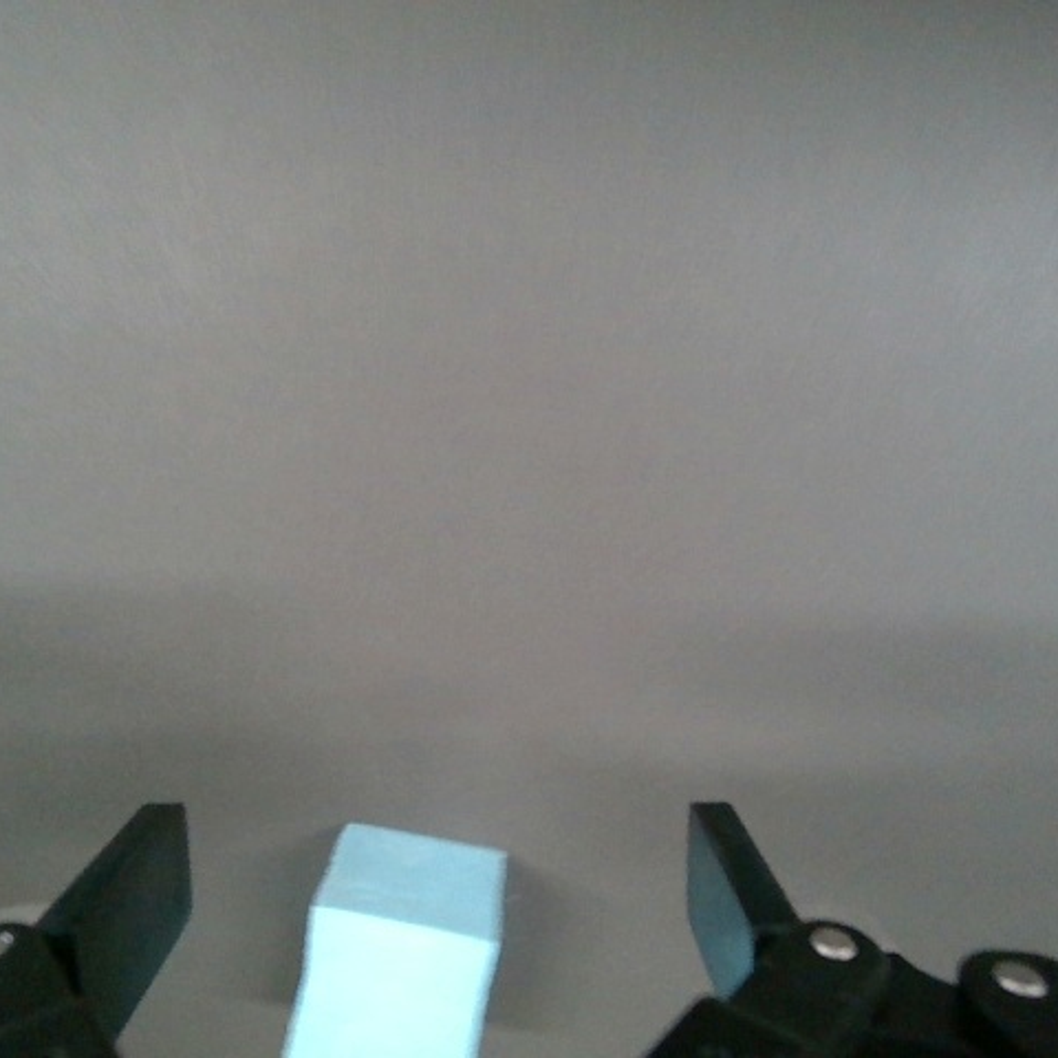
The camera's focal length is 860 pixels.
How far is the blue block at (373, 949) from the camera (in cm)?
27.3
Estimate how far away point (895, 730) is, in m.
0.32
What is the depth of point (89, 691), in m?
0.33
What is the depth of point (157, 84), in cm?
29.9
